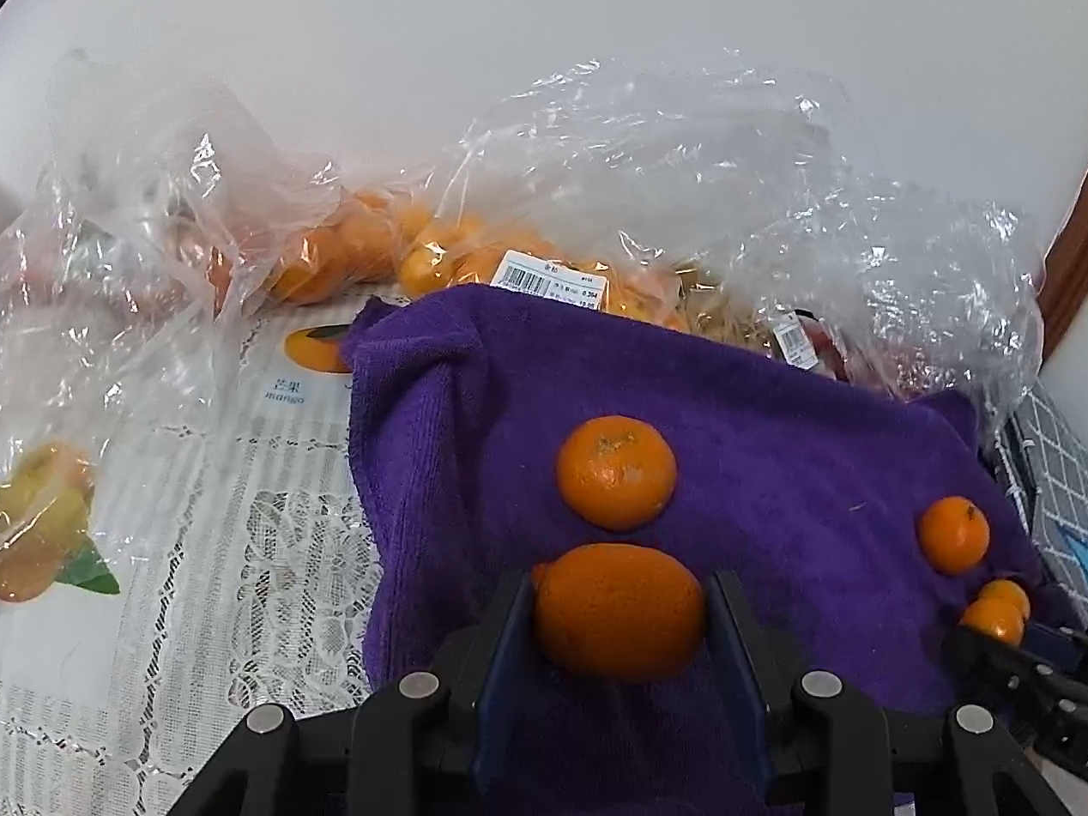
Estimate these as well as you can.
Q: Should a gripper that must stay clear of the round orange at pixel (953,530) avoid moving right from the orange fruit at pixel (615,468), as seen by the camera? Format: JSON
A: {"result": "yes"}
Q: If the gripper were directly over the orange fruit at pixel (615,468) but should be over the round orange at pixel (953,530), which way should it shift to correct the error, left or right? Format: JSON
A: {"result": "right"}
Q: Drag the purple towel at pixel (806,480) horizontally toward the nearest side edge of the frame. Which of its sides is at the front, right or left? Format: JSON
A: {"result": "right"}
